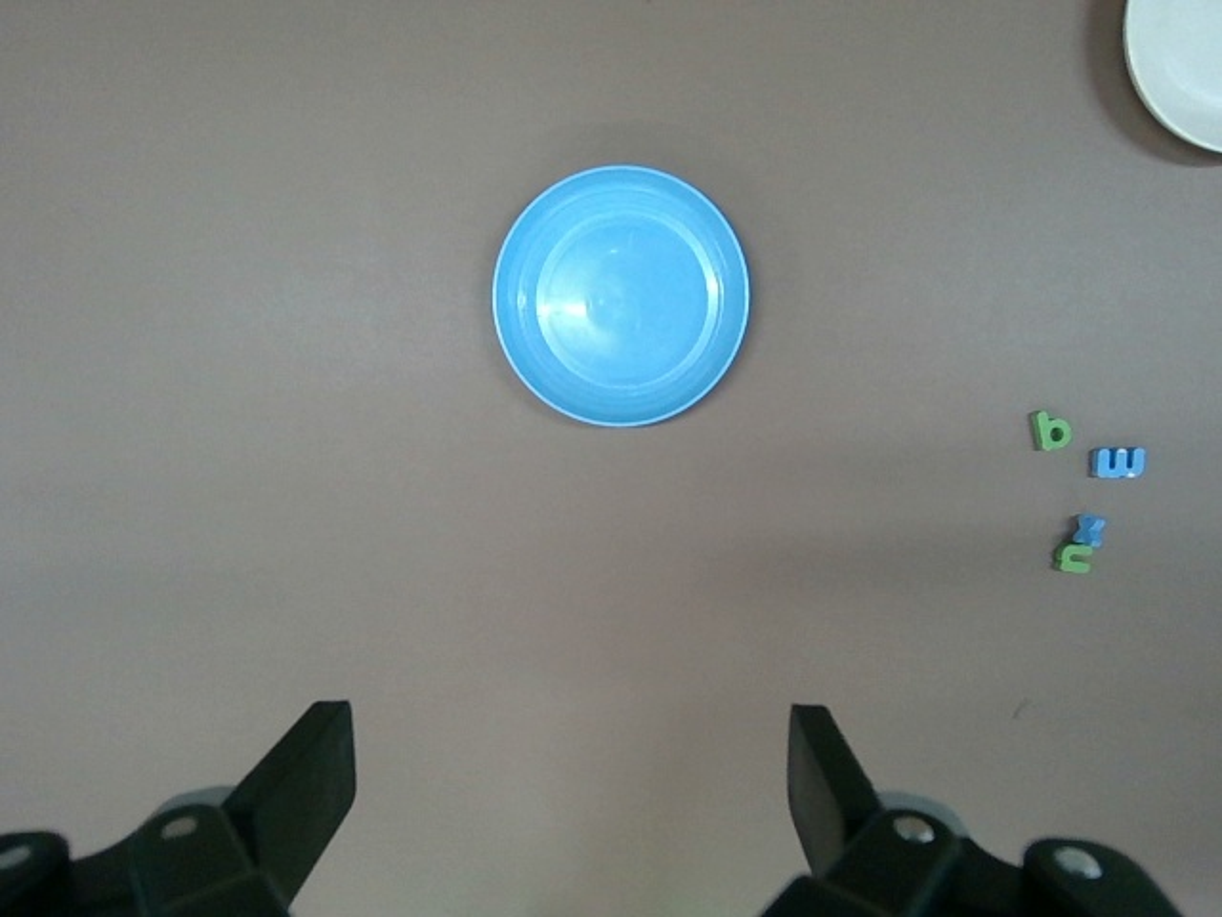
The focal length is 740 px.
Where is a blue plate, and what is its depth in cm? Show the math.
Pixel: (621, 295)
Edge pixels: (620, 167), (620, 425)
Size in pixels = 425 - 167 = 258 px
True size ≈ 19.8 cm
Depth = focal length * true size / size in pixels = 740 * 19.8 / 258 = 56.8 cm
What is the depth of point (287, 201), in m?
0.597
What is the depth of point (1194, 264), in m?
0.576
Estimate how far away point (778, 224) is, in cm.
58.4
